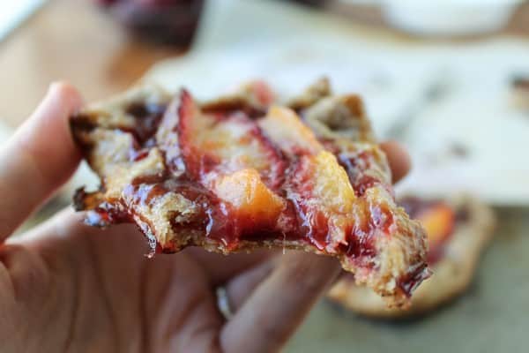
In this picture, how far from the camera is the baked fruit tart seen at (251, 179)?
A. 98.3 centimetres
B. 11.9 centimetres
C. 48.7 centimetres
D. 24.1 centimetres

D

